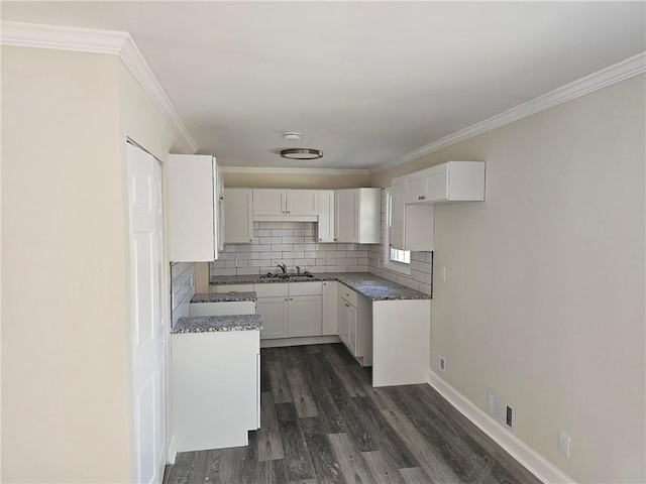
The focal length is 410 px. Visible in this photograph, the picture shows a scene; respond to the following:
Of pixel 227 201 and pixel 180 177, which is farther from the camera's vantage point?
pixel 227 201

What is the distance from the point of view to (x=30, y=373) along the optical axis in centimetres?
161

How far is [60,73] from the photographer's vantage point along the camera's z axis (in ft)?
5.25

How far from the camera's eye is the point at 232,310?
379cm

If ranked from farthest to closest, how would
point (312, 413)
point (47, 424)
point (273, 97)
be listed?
point (312, 413) → point (273, 97) → point (47, 424)

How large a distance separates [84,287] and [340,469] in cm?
197

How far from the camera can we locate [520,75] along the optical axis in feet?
6.74

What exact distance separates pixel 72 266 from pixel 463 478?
249 centimetres

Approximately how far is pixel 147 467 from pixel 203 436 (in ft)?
2.74

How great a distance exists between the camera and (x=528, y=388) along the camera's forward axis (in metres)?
2.64

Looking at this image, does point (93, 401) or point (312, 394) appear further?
point (312, 394)

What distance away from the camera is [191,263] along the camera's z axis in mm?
4000

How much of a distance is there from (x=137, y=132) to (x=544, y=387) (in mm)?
2708

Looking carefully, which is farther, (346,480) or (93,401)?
(346,480)

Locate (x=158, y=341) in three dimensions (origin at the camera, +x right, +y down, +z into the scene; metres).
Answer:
(-0.96, 0.58, 2.38)

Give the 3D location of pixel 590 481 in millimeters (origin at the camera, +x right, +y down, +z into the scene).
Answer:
(1417, 1267, 2158)

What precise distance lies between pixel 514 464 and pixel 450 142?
2.49 metres

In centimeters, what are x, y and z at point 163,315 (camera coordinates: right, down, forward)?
(-99, 45, 252)

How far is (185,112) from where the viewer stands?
271 centimetres

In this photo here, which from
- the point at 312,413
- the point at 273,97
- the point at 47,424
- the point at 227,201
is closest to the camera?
the point at 47,424

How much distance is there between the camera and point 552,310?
2432mm

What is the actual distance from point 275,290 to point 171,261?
2434 mm

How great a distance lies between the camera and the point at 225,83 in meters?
2.15
